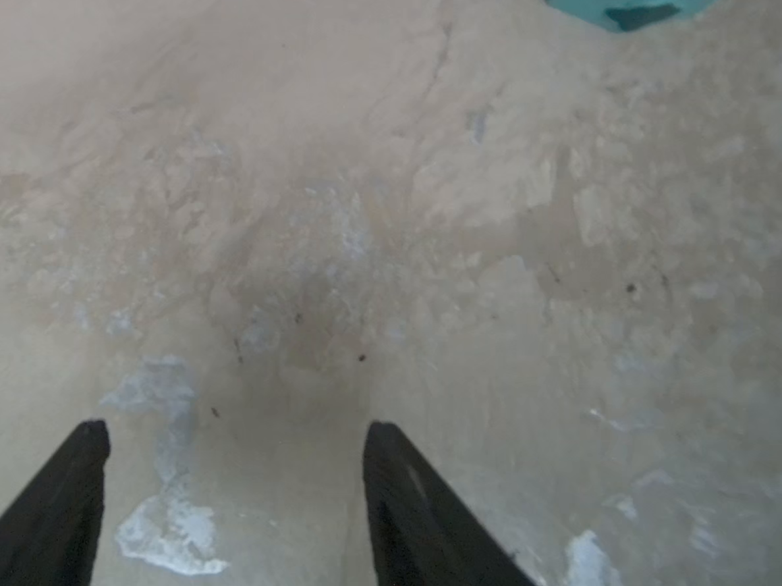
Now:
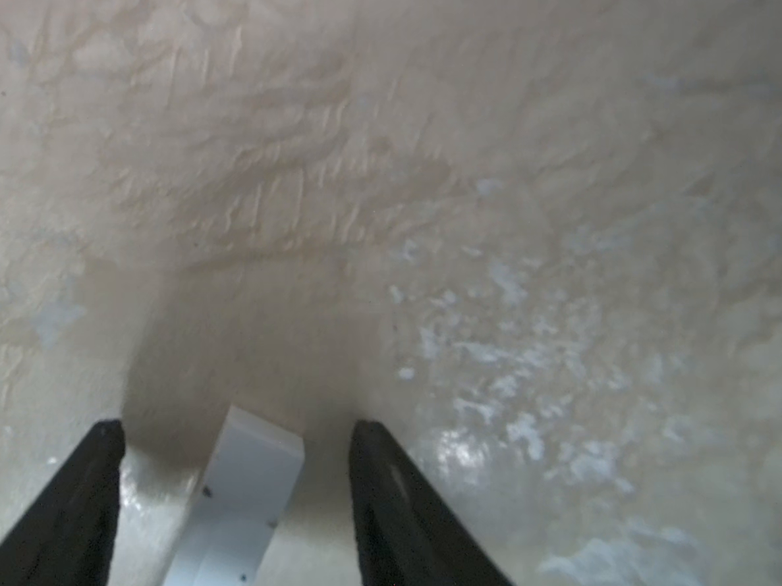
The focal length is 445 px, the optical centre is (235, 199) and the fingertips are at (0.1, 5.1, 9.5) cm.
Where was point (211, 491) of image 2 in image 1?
out of view
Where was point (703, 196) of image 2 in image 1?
[151, 158]
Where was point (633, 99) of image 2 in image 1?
[111, 120]
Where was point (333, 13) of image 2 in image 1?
out of view
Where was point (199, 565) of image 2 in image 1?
out of view
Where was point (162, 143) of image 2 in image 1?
out of view
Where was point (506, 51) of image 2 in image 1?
[49, 114]
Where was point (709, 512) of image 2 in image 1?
[187, 338]
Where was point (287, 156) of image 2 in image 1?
out of view
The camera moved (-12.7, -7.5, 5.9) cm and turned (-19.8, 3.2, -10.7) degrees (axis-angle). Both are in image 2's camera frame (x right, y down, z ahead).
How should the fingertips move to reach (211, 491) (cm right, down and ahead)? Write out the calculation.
Same point in image 1: out of view, so can't triangulate
Depth ≈ 9.5 cm
Right of the camera ≈ -0.5 cm
Down from the camera ≈ 5.8 cm
From the fingertips = (right, down, depth) - fingertips = (-0.5, 5.8, 9.5) - (0.1, 5.1, 9.5) = (-0.6, 0.7, 0.0) cm
If I closed now, would that point be between the fingertips? yes
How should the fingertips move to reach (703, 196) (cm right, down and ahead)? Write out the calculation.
Same point in image 1: (151, 158)
Lens distortion: small
Without the rotation = (151, 158) rotated by (19.8, -3.2, 10.7) degrees = (140, -30)
Disparity in x = 140 - 703 = -563 px
Pixels from centre = 140 - 235 = -95 px
Depth = (focal length * move right - pixels from centre * move ahead) / disparity = (445 * (-12.7) - (-95) * 5.9) / (-563) = (-5651.5 - (-560.5)) / (-563) = -5091 / (-563) = 9.0 cm
Right of the camera = (x - centre x) * depth / focal length = (703 - 235) * 9.0 / 445 = 9.5 cm
Down from the camera = (y - centre y) * depth / focal length = (196 - 199) * 9.0 / 445 = -0.1 cm
From the fingertips = (right, down, depth) - fingertips = (9.5, -0.1, 9.0) - (0.1, 5.1, 9.5) = (9.4, -5.2, -0.5) cm
If I closed now, would that point be between the fingertips? no
